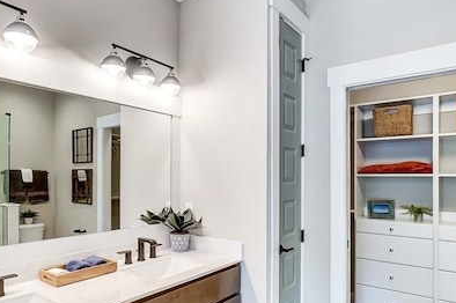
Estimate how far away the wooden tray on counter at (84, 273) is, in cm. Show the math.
Endpoints: (40, 280), (117, 262)
Actual size: about 38.7 cm
Apparent size = sqrt((117 - 40)^2 + (280 - 262)^2) = 79 px
Focal length: about 330 px
Distance = focal length * actual size / apparent size = 330 * 38.7 / 79 = 161.7 cm
